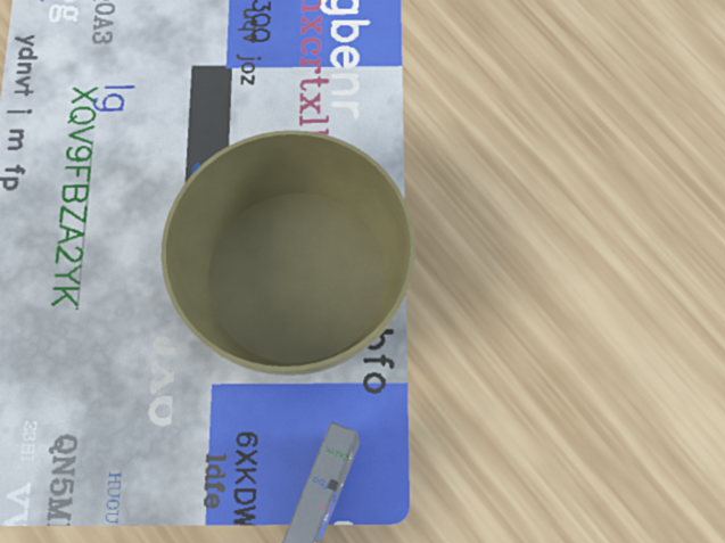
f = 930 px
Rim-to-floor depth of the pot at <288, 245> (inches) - 1.7 inches
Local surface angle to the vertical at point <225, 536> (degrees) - 90 degrees
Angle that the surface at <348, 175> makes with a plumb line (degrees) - 14 degrees
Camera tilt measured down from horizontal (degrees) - 73 degrees
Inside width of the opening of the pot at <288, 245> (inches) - 4.2 inches
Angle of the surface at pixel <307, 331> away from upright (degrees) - 90 degrees
